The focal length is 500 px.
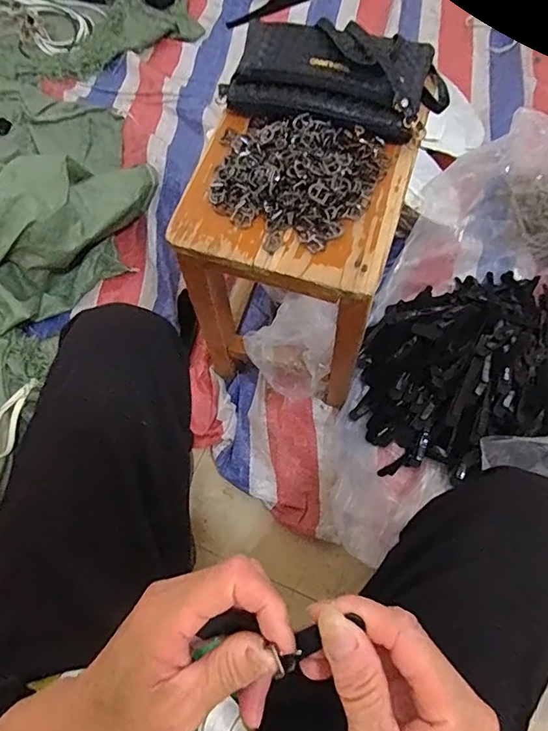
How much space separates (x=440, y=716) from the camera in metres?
0.201

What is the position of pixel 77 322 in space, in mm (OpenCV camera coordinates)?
(-168, -36, 424)

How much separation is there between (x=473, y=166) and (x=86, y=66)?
888 millimetres

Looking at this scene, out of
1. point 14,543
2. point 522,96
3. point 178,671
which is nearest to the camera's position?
point 178,671

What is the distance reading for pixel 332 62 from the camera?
531mm

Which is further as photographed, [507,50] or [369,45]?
[507,50]

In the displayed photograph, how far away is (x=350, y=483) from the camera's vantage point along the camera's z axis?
2.279ft

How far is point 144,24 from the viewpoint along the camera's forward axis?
1166 mm

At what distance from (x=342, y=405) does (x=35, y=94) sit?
96.9 centimetres

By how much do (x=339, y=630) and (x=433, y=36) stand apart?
1.353 meters

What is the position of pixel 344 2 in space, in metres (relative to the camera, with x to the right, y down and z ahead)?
(0.174, -0.890, 1.217)

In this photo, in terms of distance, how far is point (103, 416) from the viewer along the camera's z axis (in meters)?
0.399

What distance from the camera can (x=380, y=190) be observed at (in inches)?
20.50

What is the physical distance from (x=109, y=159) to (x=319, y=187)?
69.7 centimetres

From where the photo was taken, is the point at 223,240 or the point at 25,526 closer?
the point at 25,526

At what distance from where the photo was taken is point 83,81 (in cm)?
112.4

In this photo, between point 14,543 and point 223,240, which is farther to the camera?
point 223,240

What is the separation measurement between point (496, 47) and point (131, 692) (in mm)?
1392

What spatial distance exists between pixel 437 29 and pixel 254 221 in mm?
1022

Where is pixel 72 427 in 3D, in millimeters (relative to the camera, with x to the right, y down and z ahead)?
(-162, 50, 398)

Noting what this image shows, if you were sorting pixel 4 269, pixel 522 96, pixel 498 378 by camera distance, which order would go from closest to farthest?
pixel 498 378 < pixel 4 269 < pixel 522 96

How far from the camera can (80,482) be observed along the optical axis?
39.1 cm

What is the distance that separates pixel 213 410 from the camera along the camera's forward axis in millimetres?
810
